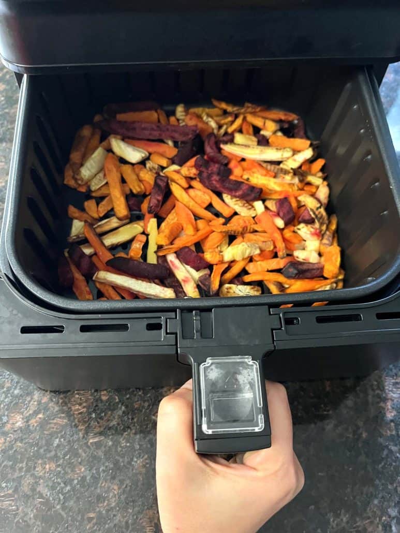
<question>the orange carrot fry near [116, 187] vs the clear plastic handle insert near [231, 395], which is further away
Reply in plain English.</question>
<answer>The orange carrot fry sits farther back.</answer>
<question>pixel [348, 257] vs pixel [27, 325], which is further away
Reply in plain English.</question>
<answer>Pixel [348, 257] sits farther back.</answer>
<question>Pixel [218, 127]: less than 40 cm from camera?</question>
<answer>nope</answer>
